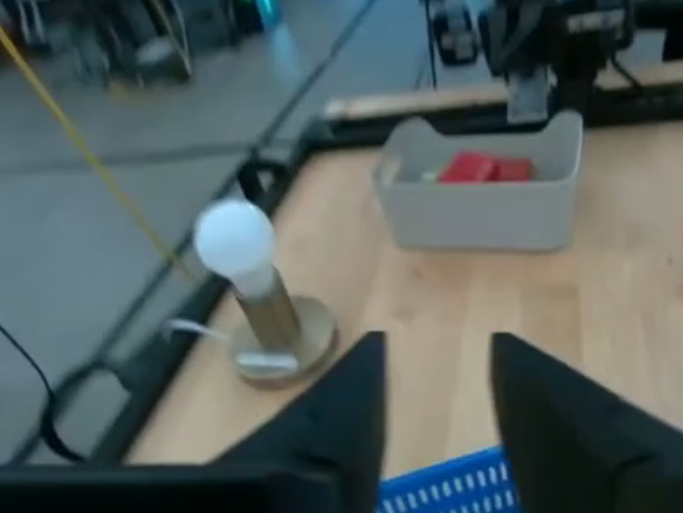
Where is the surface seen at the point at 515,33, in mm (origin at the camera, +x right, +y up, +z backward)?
(154, 197, -461)

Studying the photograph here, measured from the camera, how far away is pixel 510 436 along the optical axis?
8.9cm

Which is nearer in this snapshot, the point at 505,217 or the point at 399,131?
the point at 505,217

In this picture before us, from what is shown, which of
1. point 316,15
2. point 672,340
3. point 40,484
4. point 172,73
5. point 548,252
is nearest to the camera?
point 40,484

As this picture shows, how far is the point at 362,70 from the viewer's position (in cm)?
347.3

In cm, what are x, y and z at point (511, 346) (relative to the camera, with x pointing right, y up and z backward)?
(3.1, -1.7, -9.6)

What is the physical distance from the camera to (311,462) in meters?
0.059

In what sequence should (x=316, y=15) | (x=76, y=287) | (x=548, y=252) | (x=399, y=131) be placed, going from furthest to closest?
(x=316, y=15) → (x=76, y=287) → (x=399, y=131) → (x=548, y=252)

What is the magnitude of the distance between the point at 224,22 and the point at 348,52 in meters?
1.400

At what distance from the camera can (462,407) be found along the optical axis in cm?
39.3

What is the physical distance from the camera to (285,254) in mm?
607

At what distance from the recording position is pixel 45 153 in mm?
3622

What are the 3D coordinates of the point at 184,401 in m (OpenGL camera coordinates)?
(-0.134, -0.125, -0.473)

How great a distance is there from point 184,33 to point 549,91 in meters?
4.434

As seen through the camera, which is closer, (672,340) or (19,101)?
(672,340)

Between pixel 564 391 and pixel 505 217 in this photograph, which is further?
pixel 505 217

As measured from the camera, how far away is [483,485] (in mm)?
308

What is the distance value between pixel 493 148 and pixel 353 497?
1.831ft

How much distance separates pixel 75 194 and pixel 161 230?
0.856 m

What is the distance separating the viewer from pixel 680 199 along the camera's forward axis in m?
0.508

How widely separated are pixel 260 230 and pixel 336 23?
445.3 centimetres

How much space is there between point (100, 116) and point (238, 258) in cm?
407.1

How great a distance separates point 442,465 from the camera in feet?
0.991
